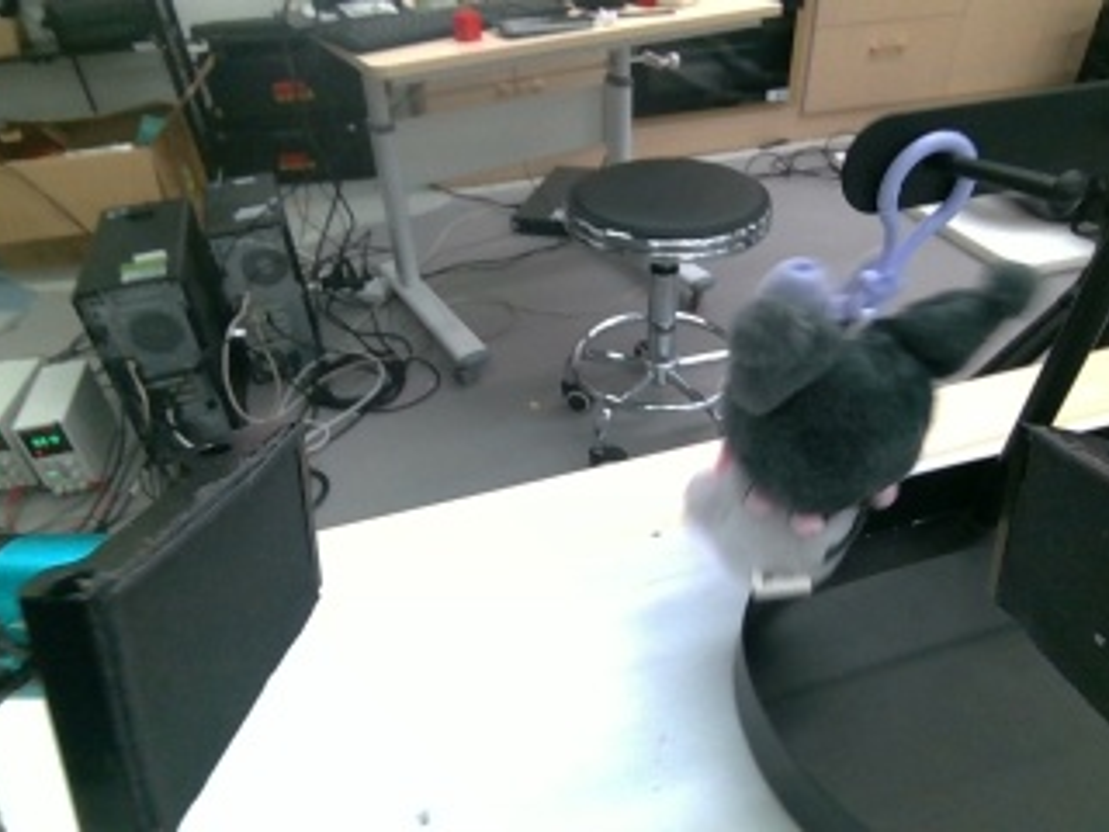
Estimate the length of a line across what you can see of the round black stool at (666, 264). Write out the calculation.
Actual size ≈ 46.6 cm
Edge pixels: (664, 412), (669, 162)
Size in the image = sqrt((669 - 664)^2 + (412 - 162)^2) = 250 px
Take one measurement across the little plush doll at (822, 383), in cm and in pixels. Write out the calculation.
Actual size ≈ 6.1 cm
Edge pixels: (736, 324), (919, 450)
Size in the image = sqrt((919 - 736)^2 + (450 - 324)^2) = 222 px
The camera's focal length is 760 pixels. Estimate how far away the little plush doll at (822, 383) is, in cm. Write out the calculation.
Depth = focal length * actual size / size in the image = 760 * 6.1 / 222 = 20.9 cm
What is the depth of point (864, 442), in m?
0.204
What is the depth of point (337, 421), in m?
1.448
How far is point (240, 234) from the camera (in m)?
1.400
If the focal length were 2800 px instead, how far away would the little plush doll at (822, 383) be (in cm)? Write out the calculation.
Depth = focal length * actual size / size in the image = 2800 * 6.1 / 222 = 76.9 cm
